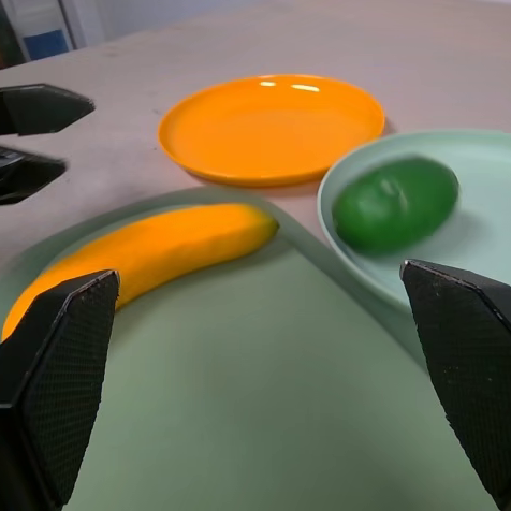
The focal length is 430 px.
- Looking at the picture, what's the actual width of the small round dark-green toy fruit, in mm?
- 47mm
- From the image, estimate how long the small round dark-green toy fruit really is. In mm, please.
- 73mm
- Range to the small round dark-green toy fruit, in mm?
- 235mm
